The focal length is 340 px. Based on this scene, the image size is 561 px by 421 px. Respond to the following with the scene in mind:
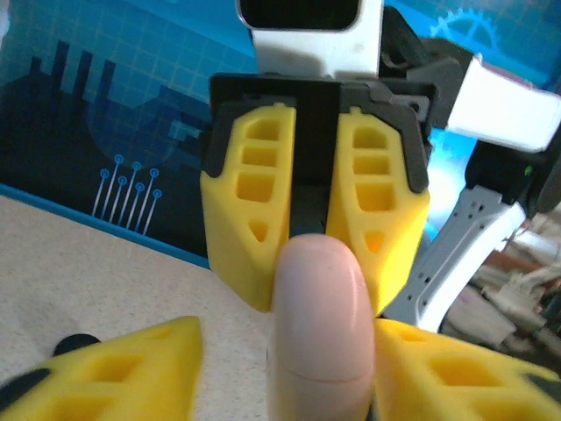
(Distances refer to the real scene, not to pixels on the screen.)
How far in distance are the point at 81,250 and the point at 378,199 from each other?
0.594 meters

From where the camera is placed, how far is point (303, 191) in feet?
0.505

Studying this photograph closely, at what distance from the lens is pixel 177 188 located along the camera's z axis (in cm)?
69.6

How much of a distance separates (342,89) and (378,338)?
0.285ft

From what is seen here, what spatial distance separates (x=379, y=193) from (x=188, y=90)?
24.72 inches

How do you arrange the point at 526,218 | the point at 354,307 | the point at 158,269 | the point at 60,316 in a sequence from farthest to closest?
the point at 158,269 → the point at 60,316 → the point at 526,218 → the point at 354,307

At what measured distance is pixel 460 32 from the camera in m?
0.636

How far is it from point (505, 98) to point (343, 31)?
0.253 m

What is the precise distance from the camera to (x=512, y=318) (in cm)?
121.0

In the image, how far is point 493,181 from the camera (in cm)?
39.4

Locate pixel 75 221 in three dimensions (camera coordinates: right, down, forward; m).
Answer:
(-0.404, 0.023, 0.668)

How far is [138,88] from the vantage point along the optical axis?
64.4 centimetres

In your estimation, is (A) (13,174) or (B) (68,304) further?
(A) (13,174)

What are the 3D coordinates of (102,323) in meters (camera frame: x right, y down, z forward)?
(-0.229, 0.146, 0.437)

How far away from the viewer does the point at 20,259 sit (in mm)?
486

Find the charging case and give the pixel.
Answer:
(321, 324)

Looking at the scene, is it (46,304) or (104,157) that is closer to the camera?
(46,304)

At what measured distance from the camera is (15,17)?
23.86 inches
